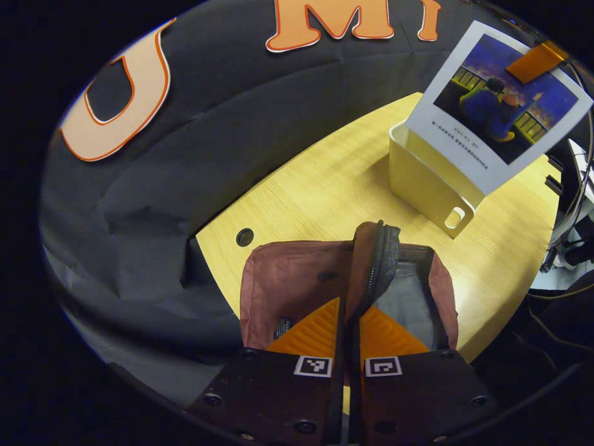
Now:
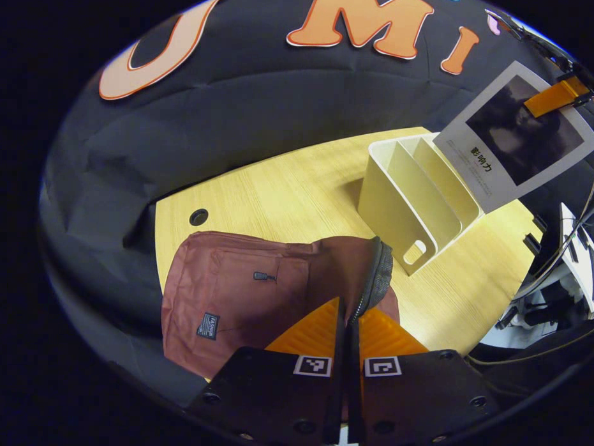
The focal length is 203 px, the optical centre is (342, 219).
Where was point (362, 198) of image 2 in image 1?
[393, 176]
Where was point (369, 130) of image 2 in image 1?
[371, 108]
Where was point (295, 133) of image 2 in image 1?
[305, 132]
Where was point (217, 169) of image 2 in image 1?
[244, 185]
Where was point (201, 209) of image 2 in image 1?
[244, 229]
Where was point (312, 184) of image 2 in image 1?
[339, 175]
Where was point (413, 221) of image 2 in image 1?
[446, 188]
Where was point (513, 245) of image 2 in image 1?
[537, 189]
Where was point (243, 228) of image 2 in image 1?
[293, 233]
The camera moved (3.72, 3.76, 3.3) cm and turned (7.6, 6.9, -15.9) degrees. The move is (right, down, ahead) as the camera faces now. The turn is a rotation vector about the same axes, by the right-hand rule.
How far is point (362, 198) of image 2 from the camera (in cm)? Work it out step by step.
Same point in image 1: (393, 176)
Lens distortion: too large to triangulate
Depth ~ 46.3 cm
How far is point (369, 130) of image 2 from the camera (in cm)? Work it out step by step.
Same point in image 1: (371, 108)
Lens distortion: too large to triangulate
Depth ~ 72.5 cm
